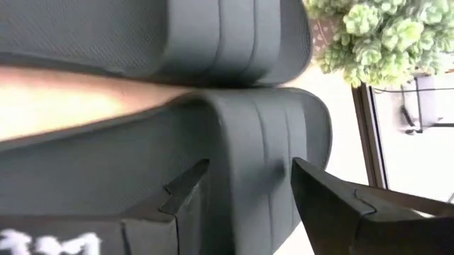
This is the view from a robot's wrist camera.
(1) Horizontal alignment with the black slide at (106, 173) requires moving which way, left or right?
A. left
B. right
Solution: A
